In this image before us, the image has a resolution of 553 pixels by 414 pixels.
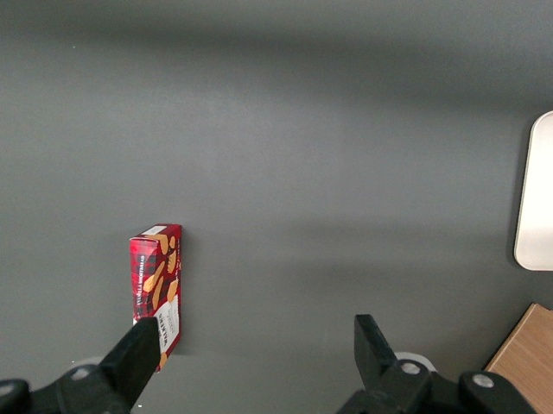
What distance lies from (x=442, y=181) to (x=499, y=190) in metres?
0.097

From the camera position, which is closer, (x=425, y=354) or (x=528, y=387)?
(x=528, y=387)

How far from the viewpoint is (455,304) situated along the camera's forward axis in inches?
22.03

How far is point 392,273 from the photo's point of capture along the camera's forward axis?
0.550 metres

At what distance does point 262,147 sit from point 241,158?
0.120ft

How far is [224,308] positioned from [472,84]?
1.732 ft

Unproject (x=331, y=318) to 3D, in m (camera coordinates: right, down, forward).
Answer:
(0.088, 0.180, 0.561)

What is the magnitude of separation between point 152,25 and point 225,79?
0.430 ft

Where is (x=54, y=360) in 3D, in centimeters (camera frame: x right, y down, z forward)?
(-38.1, 25.4, 56.5)

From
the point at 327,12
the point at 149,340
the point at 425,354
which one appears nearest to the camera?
the point at 149,340

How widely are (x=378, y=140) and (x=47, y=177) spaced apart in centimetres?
51.7

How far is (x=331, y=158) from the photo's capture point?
0.521 metres

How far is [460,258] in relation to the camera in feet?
1.804

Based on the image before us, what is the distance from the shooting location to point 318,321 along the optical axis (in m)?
0.561

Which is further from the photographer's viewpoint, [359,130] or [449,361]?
[449,361]

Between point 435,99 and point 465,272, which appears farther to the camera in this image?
point 465,272

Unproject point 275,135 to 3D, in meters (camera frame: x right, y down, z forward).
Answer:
(-0.006, -0.117, 0.516)

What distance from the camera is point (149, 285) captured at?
46.7 centimetres

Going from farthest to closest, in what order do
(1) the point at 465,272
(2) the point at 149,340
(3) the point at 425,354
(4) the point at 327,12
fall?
(3) the point at 425,354, (1) the point at 465,272, (4) the point at 327,12, (2) the point at 149,340

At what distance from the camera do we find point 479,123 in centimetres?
52.0

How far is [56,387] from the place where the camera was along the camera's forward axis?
0.094 m

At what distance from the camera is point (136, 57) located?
49.7 cm

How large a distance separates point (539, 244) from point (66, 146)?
0.774 m
